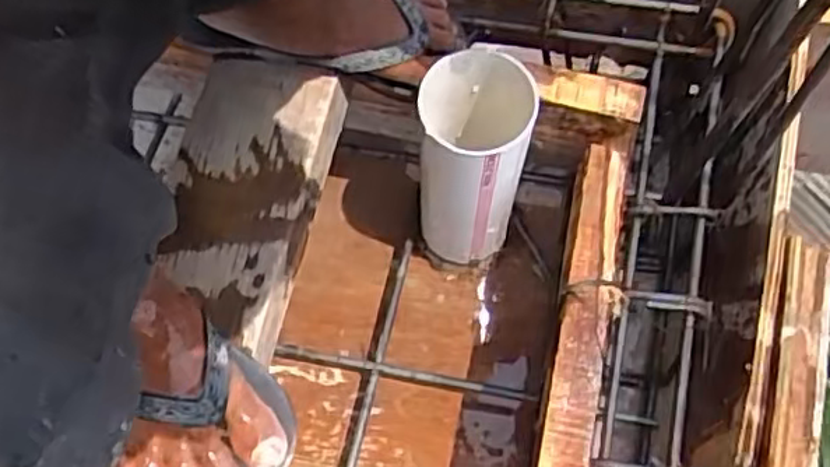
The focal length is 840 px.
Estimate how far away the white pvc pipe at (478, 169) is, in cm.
75.2
